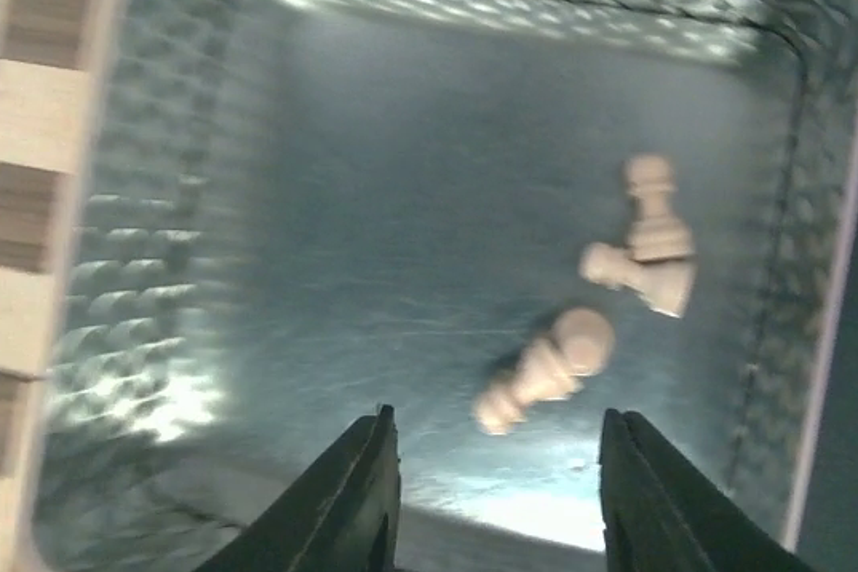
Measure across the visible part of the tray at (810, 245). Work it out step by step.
True size ≈ 17.0 cm
Edges: (78, 225), (834, 328)
Apparent size = √((834 − 78)² + (328 − 225)²) = 763 px
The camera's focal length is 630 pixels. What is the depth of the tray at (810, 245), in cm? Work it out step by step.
Depth = focal length × true size / apparent size = 630 × 17.0 / 763 = 14.0 cm
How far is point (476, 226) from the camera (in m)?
0.18
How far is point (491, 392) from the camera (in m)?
0.17
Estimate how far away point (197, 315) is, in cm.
18.9
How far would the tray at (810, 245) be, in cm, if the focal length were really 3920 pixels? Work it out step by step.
Depth = focal length × true size / apparent size = 3920 × 17.0 / 763 = 87.3 cm
